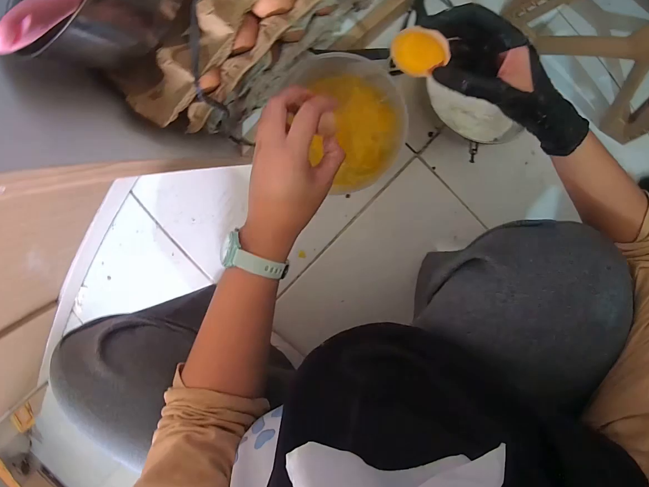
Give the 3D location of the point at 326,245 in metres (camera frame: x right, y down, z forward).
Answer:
(0.003, 0.003, 0.557)

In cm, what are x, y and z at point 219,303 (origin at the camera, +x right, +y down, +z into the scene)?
(-9.2, 5.2, 28.7)

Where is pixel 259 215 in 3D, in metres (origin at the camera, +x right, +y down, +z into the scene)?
(-0.053, -0.023, 0.278)

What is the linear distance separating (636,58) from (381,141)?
38.4 centimetres

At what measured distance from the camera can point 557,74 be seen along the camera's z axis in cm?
44.4

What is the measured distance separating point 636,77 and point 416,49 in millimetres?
379

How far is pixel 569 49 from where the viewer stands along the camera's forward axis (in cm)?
34.8

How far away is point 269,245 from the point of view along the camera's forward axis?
0.929ft

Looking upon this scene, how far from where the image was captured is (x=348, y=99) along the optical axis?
1.452 feet

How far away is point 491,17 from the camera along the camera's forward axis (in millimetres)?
193

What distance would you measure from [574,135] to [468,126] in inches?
10.22

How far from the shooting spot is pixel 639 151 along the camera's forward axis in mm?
437

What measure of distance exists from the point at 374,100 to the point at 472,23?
238 millimetres

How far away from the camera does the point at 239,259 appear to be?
28.1 centimetres

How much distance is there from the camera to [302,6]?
0.26 m

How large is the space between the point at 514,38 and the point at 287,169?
0.21 m

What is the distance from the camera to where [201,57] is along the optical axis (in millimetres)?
244

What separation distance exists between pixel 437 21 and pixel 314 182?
16.6 centimetres
